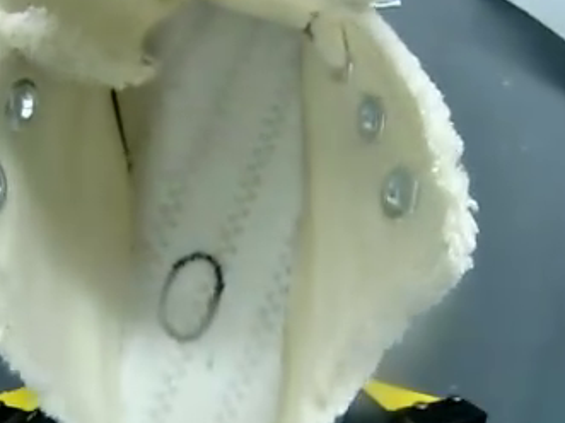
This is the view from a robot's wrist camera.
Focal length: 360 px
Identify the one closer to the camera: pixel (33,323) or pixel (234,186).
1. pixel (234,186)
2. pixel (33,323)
2.
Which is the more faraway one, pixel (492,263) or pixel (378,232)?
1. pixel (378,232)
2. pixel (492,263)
2.
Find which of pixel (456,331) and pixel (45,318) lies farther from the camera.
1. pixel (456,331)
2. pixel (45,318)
1.
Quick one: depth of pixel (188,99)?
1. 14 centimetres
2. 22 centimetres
1.
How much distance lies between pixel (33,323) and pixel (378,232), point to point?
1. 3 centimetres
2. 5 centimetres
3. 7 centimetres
3.
